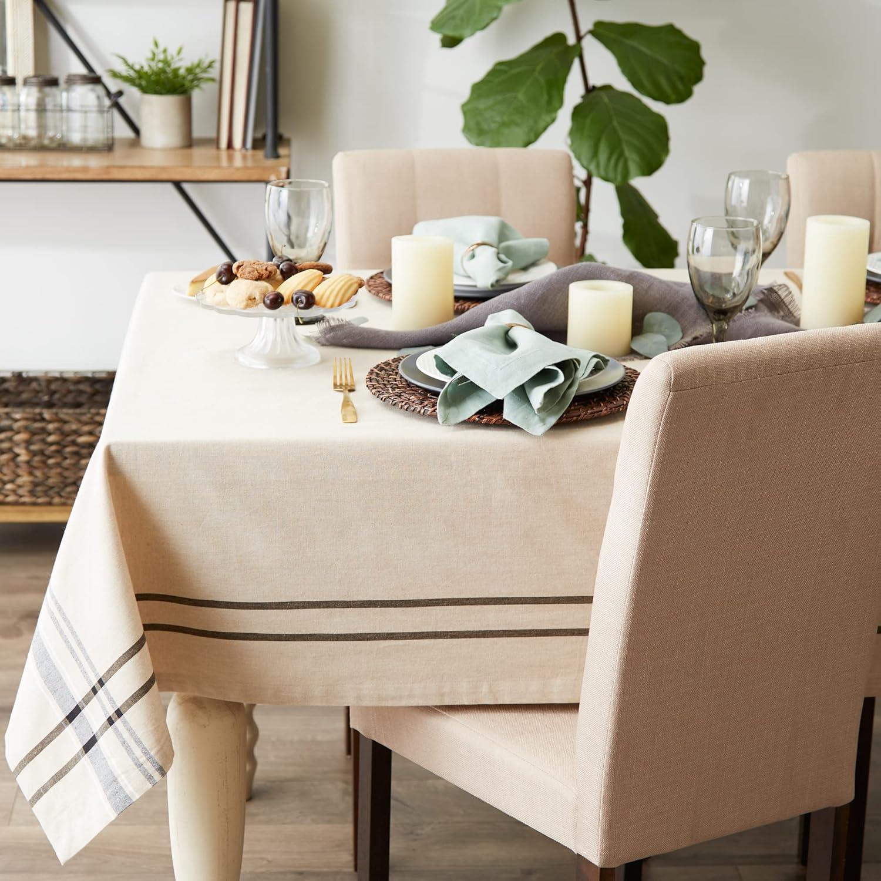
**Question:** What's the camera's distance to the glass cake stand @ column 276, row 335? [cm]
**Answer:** 273.3 cm

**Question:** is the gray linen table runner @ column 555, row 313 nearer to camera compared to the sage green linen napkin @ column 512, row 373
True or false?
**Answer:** false

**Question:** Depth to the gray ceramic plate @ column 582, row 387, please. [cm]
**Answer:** 251.5 cm

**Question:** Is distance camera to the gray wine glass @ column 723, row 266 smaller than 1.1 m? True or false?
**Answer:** false

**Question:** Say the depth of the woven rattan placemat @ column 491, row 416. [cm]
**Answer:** 245.8 cm

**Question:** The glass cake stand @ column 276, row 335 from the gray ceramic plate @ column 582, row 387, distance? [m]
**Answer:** 0.510 m

